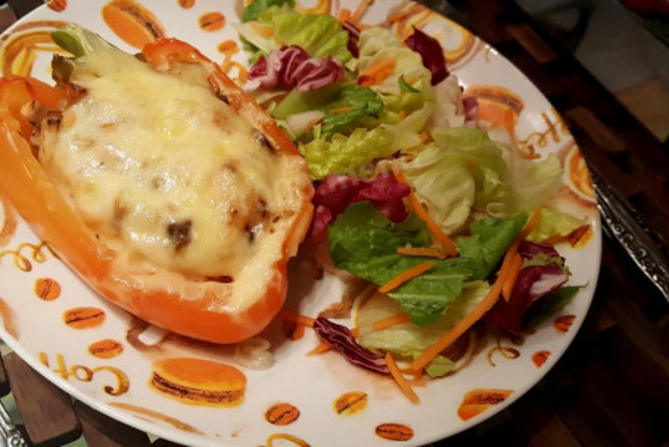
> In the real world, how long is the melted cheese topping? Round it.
about 4 inches
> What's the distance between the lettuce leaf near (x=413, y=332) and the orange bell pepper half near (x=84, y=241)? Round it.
about 5 inches
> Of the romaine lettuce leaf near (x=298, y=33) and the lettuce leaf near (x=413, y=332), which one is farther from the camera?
the romaine lettuce leaf
